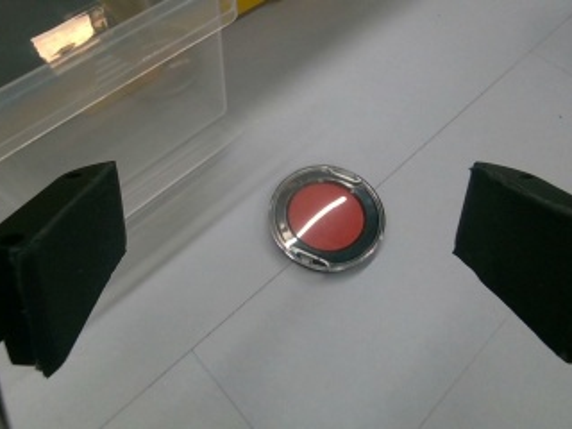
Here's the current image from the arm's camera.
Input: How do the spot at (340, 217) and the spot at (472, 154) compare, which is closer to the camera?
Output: spot at (340, 217)
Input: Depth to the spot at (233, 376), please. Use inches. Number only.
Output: 6.9
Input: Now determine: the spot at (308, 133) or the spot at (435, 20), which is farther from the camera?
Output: spot at (435, 20)
